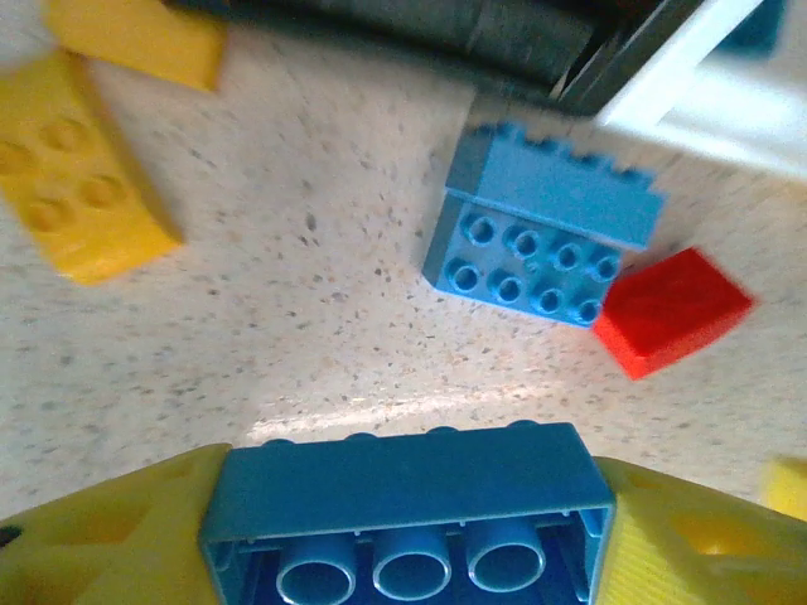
If a hand at the photo's centre reaches for the blue brick @ <527, 179>, does it go right or left?
(A) left
(B) right
(B)
From the camera's own point of view, is the blue brick @ <527, 179> toward its right or left?
(A) left
(B) right
(B)
Would the camera flash's light be stronger by the time it reached the blue lego @ <444, 516> than at the blue brick @ <527, 179>?
(A) no
(B) yes
(B)
